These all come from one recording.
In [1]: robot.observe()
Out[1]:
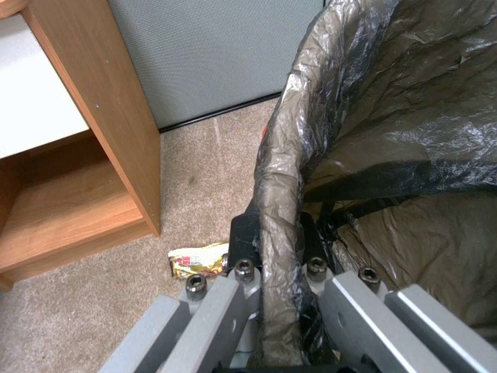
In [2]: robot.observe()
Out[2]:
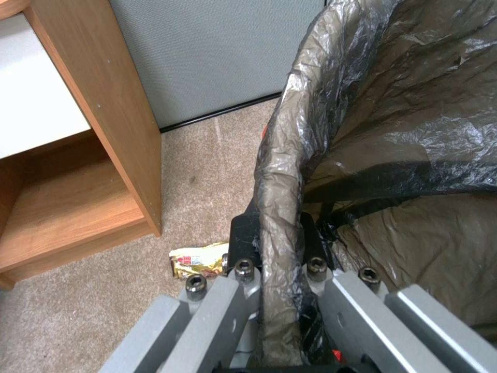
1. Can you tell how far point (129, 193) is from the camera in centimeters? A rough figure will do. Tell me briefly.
The scene depth at point (129, 193) is 68 centimeters.
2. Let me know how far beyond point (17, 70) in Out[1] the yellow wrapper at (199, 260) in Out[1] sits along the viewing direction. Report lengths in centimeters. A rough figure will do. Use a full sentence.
The distance from the camera to the yellow wrapper at (199, 260) in Out[1] exceeds that to point (17, 70) in Out[1] by 24 centimeters.
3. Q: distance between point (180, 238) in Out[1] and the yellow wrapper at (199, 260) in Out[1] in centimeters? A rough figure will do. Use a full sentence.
Taking depth into account, point (180, 238) in Out[1] and the yellow wrapper at (199, 260) in Out[1] are 9 centimeters apart.
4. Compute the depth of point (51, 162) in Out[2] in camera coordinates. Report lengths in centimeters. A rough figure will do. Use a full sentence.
The distance from the camera to point (51, 162) in Out[2] is 78 centimeters.
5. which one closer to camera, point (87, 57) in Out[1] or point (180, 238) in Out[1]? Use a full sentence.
In the depth comparison of point (87, 57) in Out[1] and point (180, 238) in Out[1], the closer one is point (87, 57) in Out[1].
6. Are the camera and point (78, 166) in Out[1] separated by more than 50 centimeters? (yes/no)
yes
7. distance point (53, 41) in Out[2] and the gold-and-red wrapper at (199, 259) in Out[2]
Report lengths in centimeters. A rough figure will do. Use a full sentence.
The real-world distance between point (53, 41) in Out[2] and the gold-and-red wrapper at (199, 259) in Out[2] is approximately 42 centimeters.
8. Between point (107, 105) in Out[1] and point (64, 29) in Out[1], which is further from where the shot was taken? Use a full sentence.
Between point (64, 29) in Out[1] and point (107, 105) in Out[1], the one lying at greater depth is point (107, 105) in Out[1].
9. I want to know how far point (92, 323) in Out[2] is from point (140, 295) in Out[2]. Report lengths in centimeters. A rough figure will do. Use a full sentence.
From point (92, 323) in Out[2] to point (140, 295) in Out[2] it is 12 centimeters.
